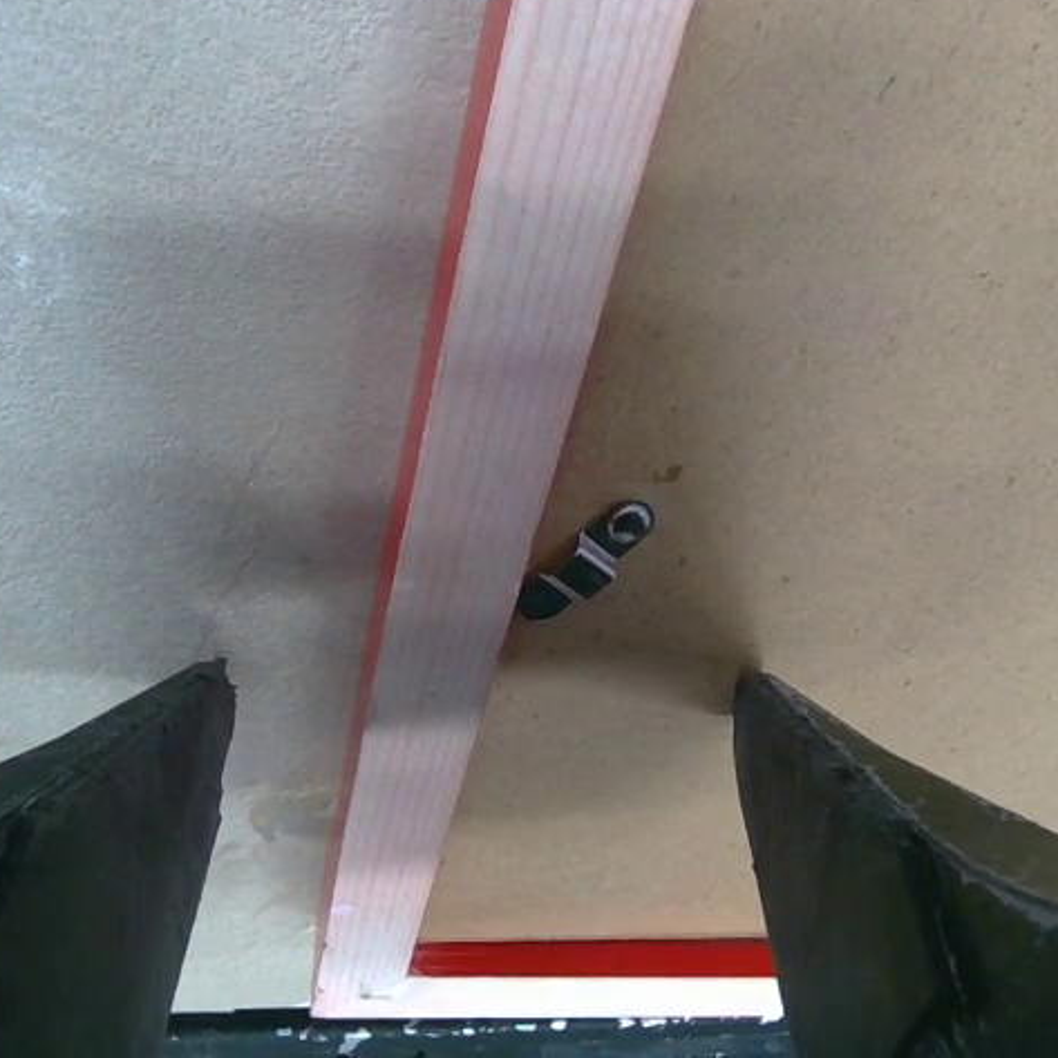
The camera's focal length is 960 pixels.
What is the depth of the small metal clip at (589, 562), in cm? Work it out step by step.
Real span ≈ 2.6 cm
Opposite edges: (524, 618), (650, 510)
Span in the image = sqrt((650 - 524)^2 + (618 - 510)^2) = 166 px
Depth = focal length * real span / span in the image = 960 * 2.6 / 166 = 15.0 cm
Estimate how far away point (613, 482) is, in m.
0.138
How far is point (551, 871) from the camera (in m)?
0.194
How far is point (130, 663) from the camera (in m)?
0.148
